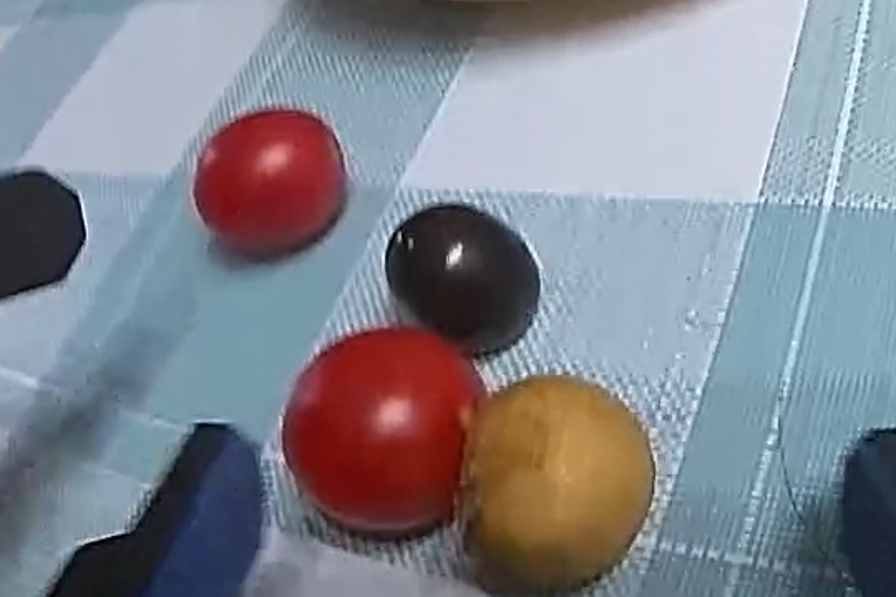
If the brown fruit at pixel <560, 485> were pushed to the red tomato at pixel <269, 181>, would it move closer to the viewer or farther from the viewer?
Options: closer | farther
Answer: farther
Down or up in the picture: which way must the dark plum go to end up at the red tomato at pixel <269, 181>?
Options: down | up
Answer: up
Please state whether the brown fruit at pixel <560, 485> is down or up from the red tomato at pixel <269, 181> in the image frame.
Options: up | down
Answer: down
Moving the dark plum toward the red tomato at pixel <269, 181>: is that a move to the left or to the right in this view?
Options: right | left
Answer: left
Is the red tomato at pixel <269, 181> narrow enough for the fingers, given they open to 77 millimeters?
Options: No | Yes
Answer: Yes
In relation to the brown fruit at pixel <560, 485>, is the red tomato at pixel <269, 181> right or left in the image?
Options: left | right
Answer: left
